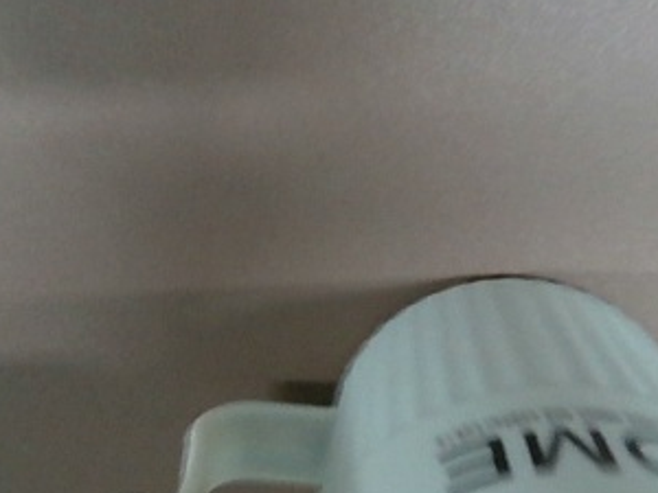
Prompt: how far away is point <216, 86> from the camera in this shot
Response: 0.169 metres or so.

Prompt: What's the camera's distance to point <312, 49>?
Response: The depth is 0.167 metres.

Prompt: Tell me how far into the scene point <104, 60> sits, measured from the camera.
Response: The camera is 0.168 metres from point <104, 60>.

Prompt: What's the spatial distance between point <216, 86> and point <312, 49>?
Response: The distance is about 0.021 metres.

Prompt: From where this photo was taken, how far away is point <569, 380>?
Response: That's 0.134 metres.

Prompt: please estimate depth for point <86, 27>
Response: I'd estimate 0.166 metres.

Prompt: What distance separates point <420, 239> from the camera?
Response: Close to 0.180 metres.

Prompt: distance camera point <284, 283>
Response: About 0.184 metres.

